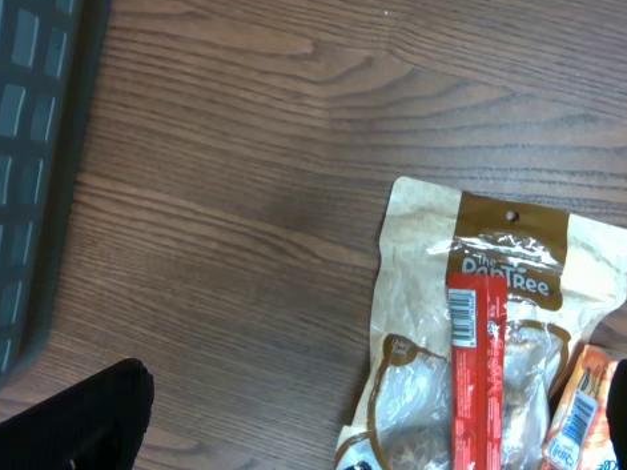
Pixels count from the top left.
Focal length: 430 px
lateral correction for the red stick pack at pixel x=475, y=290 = Right.
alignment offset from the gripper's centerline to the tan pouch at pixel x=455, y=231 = 2.0 in to the right / 1.7 in down.
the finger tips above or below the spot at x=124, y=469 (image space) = Above.
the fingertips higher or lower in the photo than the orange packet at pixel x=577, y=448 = Higher.
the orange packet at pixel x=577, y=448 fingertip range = 8.5 in.
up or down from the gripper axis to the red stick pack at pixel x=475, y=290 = Down.
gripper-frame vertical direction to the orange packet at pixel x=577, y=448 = Down.
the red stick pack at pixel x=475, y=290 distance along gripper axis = 5.4 in.
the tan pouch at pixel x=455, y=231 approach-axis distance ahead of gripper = 6.6 in.
